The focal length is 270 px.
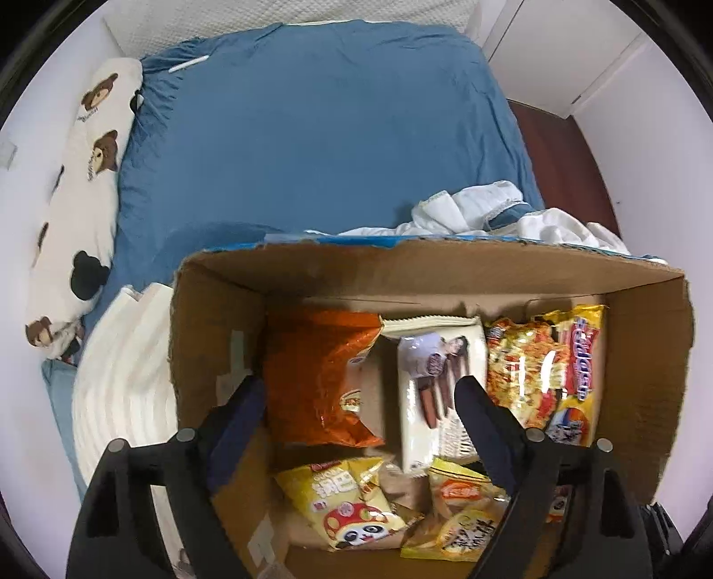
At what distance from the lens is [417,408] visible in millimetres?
155

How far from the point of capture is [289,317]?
16.6 cm

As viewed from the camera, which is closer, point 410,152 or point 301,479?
point 301,479

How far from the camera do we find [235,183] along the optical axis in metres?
0.562

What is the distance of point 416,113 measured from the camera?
64.3 centimetres

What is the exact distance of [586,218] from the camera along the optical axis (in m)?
1.180

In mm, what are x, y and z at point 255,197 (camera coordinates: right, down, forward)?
(-236, -239, 563)

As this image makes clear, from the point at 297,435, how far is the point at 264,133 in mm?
715

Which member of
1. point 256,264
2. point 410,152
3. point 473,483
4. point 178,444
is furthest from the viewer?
point 410,152

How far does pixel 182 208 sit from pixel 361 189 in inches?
17.39

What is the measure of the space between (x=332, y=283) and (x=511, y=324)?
124 mm

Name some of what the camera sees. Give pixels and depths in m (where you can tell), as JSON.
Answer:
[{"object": "white Franzzi wafer pack", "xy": [441, 356], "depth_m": 0.158}, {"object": "yellow noodle pack", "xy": [544, 370], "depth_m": 0.152}, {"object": "orange bag", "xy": [312, 379], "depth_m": 0.150}, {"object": "cardboard box", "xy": [210, 321], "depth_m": 0.108}, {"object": "yellow cracker bag", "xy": [464, 512], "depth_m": 0.138}, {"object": "white ribbed basket", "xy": [120, 392]}]

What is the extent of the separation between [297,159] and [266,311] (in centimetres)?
55.7

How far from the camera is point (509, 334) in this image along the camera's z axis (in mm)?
164

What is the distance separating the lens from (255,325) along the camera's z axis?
153mm

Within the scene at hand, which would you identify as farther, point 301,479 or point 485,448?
point 301,479

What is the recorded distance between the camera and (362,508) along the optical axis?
0.455ft

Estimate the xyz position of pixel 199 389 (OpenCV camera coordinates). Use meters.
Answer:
(-0.068, 0.037, 0.098)
